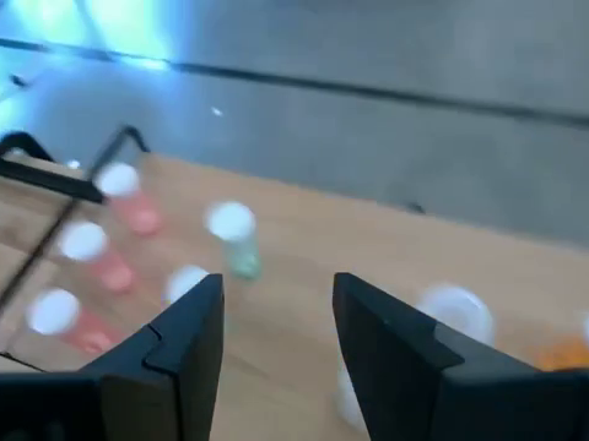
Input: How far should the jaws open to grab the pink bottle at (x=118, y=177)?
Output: 2.3 cm
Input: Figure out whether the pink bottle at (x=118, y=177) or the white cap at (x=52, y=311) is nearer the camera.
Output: The white cap
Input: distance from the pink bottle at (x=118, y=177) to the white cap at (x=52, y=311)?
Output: 9.7 cm
